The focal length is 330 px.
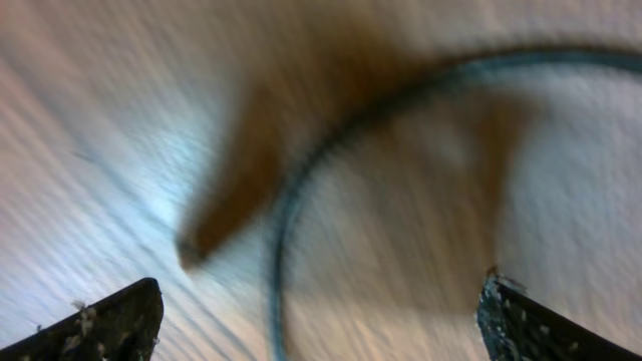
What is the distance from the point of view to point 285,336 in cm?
11.2

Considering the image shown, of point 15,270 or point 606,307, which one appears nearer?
point 606,307

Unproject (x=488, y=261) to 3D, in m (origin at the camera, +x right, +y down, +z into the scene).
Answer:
(0.046, 0.022, 0.090)

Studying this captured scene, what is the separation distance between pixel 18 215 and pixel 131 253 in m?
0.038

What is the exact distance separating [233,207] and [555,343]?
81 millimetres

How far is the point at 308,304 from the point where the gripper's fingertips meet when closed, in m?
0.011

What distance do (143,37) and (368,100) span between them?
0.054m

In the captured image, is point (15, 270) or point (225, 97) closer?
point (225, 97)

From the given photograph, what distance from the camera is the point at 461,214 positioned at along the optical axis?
0.085 meters

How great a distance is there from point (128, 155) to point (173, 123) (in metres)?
0.018

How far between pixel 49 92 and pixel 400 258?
0.104m

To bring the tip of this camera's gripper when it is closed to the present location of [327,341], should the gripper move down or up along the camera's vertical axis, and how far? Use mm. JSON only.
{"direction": "down", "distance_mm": 21}

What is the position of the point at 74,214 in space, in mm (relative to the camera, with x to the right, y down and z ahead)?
(-77, 10, 100)

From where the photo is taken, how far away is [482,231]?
8.6 centimetres

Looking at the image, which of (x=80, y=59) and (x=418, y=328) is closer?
(x=80, y=59)

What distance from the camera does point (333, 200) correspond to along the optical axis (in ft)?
0.286

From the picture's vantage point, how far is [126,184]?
0.093 meters

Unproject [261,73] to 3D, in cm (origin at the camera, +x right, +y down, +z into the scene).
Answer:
(-1.4, -2.5, 7.5)

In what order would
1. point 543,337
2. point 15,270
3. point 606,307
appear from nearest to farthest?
1. point 543,337
2. point 606,307
3. point 15,270

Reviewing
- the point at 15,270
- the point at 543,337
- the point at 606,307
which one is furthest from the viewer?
the point at 15,270

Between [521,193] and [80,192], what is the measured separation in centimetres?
12.2

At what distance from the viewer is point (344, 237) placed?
92mm

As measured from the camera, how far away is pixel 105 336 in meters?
0.071

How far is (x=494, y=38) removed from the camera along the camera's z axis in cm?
6.7

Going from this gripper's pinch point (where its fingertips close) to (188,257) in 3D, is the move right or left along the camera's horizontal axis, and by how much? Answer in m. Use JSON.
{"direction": "left", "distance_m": 0.041}

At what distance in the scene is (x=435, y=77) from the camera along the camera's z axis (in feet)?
0.235

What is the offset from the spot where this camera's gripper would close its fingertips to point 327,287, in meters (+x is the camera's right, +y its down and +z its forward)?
(0.003, -0.001, 0.005)
